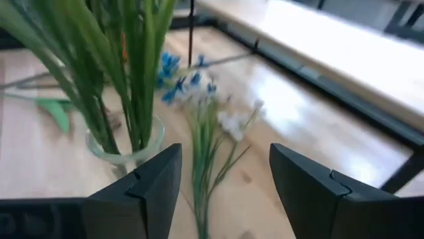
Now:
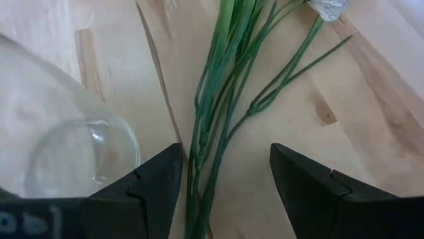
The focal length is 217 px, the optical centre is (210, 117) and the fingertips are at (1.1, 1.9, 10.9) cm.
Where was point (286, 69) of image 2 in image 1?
[227, 162]
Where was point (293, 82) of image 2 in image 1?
[231, 168]
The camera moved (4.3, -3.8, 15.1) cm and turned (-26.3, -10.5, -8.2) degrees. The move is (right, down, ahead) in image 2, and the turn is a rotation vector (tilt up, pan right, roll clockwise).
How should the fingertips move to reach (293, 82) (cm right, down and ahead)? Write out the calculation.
Match in image 1: (231, 168)
Lens distortion: too large to triangulate
Depth by eye ≈ 13.0 cm
Right of the camera = (x − centre x) × depth ÷ focal length = (293 − 210) × 13.0 ÷ 217 = 5.0 cm
Down from the camera = (y − centre y) × depth ÷ focal length = (82 − 117) × 13.0 ÷ 217 = -2.1 cm
From the fingertips = (right, down, depth) − fingertips = (5.0, -2.1, 13.0) − (1.1, 1.9, 10.9) = (3.9, -4.0, 2.1) cm
Between the fingers? no
